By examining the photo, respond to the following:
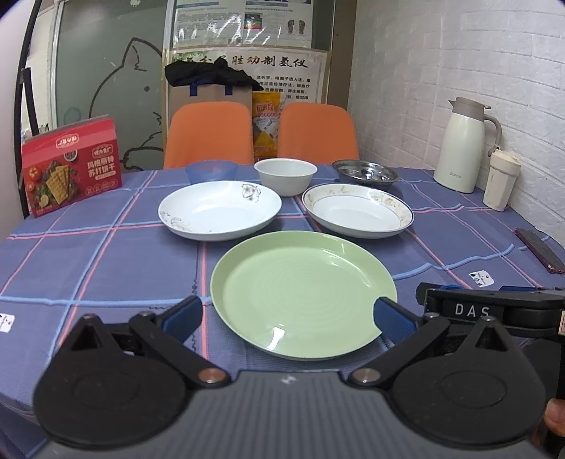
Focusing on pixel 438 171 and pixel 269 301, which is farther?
pixel 438 171

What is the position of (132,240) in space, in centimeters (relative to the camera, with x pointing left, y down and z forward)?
(22.2, 0.9, 32.2)

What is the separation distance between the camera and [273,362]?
193 mm

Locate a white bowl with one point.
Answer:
(285, 175)

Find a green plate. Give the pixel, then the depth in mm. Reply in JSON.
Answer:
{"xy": [302, 295], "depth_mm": 262}

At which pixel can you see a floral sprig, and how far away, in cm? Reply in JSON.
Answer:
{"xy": [251, 192], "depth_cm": 43.9}

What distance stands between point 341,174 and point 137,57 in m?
1.47

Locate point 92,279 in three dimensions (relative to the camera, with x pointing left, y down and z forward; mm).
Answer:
(237, 54, 244)

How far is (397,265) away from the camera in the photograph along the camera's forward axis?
313 mm

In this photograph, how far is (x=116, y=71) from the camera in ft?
3.56

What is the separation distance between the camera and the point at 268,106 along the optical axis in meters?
1.33

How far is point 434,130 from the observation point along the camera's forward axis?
0.81m

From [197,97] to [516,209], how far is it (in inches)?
54.17

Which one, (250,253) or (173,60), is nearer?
(250,253)

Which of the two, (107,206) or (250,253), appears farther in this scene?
(107,206)

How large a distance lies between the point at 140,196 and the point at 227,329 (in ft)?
1.19

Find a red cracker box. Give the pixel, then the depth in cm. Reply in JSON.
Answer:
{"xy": [71, 166], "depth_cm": 38.3}

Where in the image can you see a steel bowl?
(366, 172)

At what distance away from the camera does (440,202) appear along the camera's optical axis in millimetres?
524

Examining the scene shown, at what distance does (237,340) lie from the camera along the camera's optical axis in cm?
20.9

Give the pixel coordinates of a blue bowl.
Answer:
(211, 170)

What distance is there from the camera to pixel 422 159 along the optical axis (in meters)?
0.90

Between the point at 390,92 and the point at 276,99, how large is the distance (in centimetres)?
64.0
